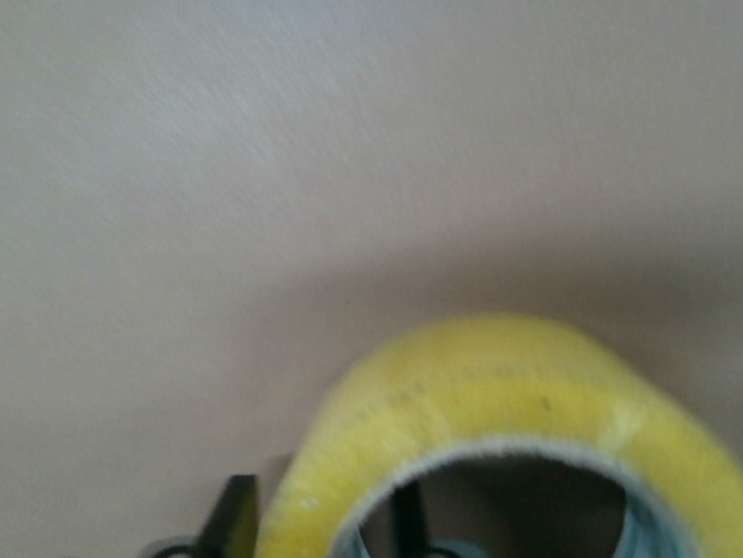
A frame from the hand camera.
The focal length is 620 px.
**Question:** Which ways, and how much each, should the gripper shift so its fingertips land on the tape seen at (523, 385)? [inches] No need to be exact.
**Answer:** Right: 2 in, up: 2 in, back: 2 in.

